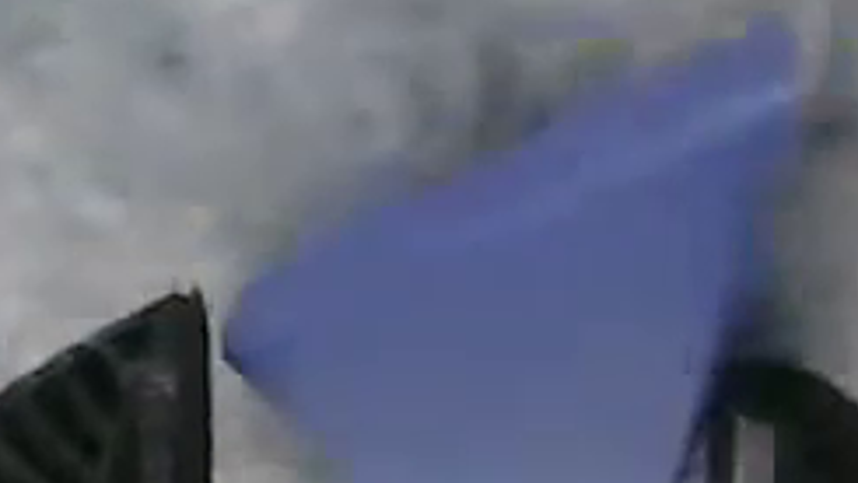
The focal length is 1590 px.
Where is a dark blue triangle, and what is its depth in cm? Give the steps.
Pixel: (544, 309)
Edges: (337, 221), (721, 364)
Size in pixels = √((721 − 337)² + (364 − 221)²) = 410 px
Physical size ≈ 3.0 cm
Depth = focal length × physical size / size in pixels = 1590 × 3.0 / 410 = 11.6 cm
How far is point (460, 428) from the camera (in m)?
0.123
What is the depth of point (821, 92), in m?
0.106
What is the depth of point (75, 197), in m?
0.125
